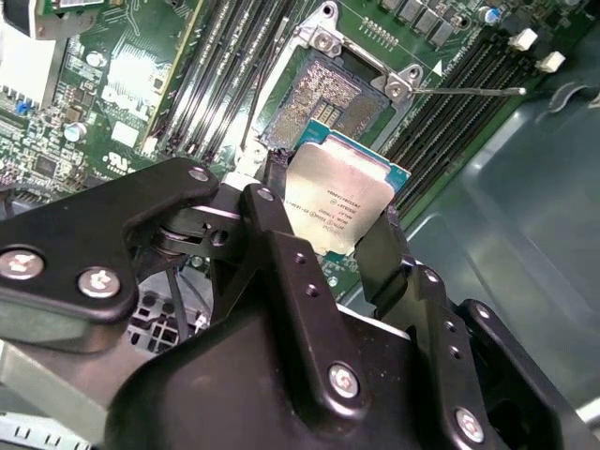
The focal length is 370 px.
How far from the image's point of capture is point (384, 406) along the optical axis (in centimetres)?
7.1

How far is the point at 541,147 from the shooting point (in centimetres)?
18.8

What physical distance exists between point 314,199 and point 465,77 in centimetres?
12.2

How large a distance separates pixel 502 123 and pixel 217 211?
19.0 cm

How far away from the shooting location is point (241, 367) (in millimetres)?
62

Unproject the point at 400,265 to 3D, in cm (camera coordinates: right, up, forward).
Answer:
(3.5, -1.5, 12.8)

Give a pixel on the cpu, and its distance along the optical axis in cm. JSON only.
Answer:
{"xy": [341, 201], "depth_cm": 14.7}

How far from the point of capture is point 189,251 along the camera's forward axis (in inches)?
4.10

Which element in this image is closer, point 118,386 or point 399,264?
point 118,386

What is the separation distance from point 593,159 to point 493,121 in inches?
2.56

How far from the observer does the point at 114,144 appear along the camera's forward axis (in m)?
0.220

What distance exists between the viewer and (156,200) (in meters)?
0.088

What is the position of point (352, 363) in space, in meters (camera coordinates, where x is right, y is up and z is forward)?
(0.009, -0.025, 0.066)

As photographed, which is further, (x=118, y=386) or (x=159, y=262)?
(x=159, y=262)

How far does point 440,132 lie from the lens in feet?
0.710

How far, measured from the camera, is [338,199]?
14.6 centimetres

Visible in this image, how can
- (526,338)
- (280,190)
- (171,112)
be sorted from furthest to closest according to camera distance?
1. (171,112)
2. (526,338)
3. (280,190)

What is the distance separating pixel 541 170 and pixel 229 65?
0.548ft
